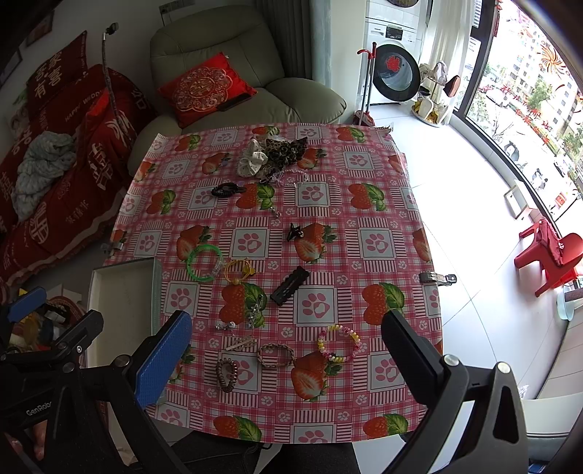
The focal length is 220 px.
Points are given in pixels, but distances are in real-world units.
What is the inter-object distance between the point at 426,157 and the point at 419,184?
1.177 ft

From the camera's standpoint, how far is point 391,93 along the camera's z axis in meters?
1.293

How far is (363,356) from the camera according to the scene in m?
0.333

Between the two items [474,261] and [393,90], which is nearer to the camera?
[474,261]

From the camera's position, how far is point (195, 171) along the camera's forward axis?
1.828 ft

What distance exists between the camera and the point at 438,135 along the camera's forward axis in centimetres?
151.3

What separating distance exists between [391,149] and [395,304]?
17.58 inches

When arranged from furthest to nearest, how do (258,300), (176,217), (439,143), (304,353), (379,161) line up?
1. (439,143)
2. (379,161)
3. (176,217)
4. (258,300)
5. (304,353)

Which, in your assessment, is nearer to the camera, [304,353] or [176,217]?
[304,353]

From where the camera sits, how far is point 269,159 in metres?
0.530

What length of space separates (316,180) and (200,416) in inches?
21.83

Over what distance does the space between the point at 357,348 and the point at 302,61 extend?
136.5cm

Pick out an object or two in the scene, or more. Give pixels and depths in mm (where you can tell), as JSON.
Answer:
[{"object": "braided bracelet", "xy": [276, 354]}, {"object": "beaded bracelet", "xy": [338, 343]}, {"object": "green bangle", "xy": [204, 263]}, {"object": "black hair clip", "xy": [290, 285], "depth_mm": 396}, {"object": "empty white tray", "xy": [122, 303], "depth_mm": 389}, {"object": "yellow ring bracelet", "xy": [239, 271]}]

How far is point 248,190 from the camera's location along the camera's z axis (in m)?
0.507

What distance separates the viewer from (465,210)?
3.765 ft

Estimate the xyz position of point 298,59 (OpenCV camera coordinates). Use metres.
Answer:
(0.077, -1.084, 0.945)

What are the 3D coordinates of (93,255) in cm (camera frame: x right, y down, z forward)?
(-125.6, 4.1, 107.1)

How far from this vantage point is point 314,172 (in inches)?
20.51
